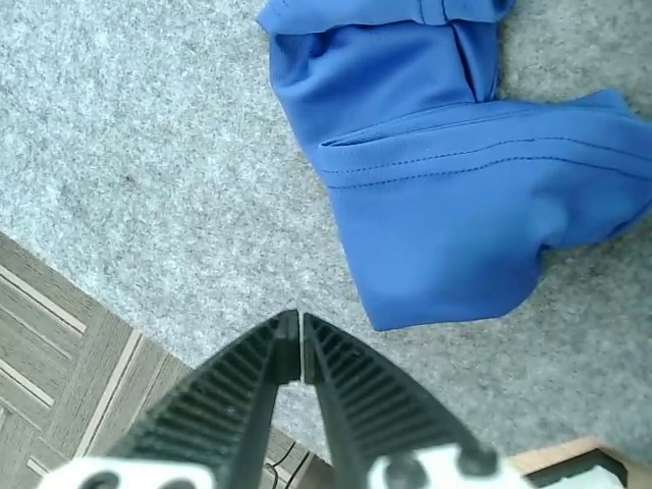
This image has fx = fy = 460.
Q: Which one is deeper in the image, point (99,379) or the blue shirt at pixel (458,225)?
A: point (99,379)
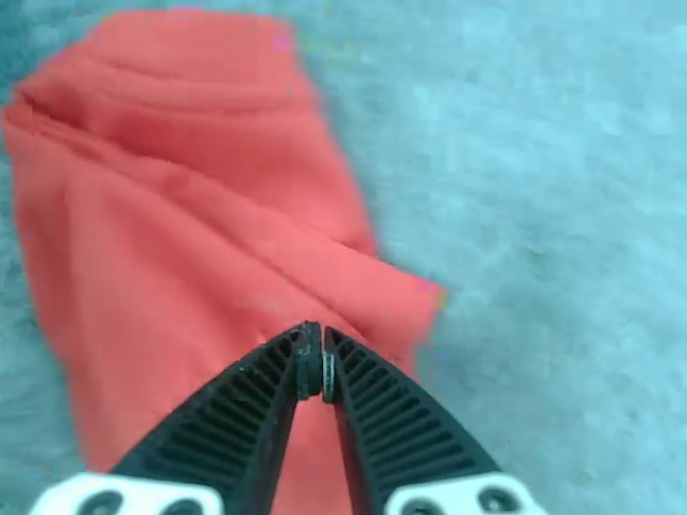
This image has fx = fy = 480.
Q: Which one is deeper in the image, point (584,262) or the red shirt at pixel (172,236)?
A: point (584,262)
